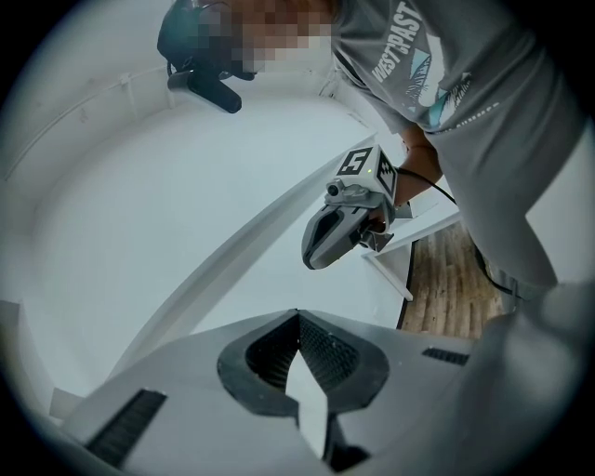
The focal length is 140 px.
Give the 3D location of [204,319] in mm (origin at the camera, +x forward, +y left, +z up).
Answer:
(552, 454, -390)

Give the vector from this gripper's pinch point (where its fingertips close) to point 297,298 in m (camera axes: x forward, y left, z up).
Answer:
(0.643, 0.011, -0.283)

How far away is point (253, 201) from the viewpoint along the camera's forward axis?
66.6 centimetres

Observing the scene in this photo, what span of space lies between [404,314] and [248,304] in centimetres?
129.8

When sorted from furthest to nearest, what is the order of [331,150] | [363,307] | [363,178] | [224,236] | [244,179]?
[331,150]
[363,307]
[244,179]
[224,236]
[363,178]

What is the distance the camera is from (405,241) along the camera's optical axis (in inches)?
27.43

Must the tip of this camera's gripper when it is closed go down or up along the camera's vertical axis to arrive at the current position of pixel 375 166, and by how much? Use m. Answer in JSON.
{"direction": "up", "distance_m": 0.149}

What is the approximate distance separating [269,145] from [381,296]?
1.404 metres

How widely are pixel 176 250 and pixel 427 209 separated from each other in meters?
1.284

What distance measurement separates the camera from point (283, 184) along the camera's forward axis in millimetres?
771

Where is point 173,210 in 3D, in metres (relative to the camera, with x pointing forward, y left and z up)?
(0.499, 0.554, 0.128)

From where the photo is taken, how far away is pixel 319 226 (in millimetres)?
213

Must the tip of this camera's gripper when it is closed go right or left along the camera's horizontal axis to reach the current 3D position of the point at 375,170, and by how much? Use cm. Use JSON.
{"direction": "right", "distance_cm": 9.4}

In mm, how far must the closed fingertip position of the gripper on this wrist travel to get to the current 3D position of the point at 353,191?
167

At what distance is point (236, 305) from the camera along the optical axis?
63.6 centimetres

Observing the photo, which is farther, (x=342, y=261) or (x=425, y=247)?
(x=425, y=247)

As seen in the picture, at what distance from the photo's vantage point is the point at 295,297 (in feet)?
2.473

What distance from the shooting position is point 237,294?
656mm

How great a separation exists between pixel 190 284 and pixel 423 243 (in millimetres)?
2063

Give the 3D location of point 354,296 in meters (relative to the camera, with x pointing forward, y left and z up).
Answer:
(0.891, -0.393, -0.394)

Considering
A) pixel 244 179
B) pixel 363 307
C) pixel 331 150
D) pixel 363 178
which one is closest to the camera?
pixel 363 178

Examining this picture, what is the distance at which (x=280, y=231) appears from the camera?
853 mm

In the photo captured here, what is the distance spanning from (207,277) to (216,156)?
664 mm

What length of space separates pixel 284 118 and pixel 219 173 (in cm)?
91.4

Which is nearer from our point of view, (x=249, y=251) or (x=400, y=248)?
(x=249, y=251)

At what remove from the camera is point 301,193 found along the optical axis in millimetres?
1002
